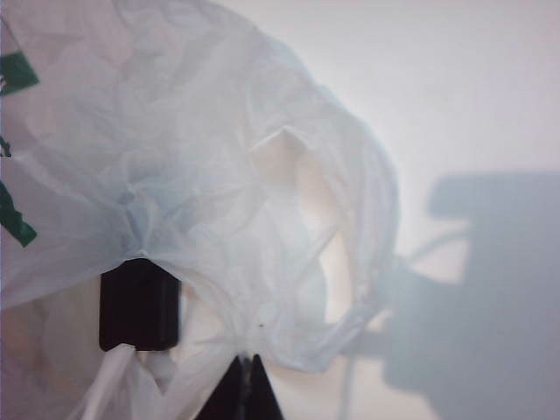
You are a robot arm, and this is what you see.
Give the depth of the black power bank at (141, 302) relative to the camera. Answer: About 30.3cm.
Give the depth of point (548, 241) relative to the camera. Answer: About 21.9cm.
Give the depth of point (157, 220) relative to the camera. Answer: About 29.1cm.
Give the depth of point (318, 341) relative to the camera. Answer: About 25.3cm.
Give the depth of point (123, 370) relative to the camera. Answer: About 30.1cm.
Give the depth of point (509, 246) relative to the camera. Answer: About 22.6cm.
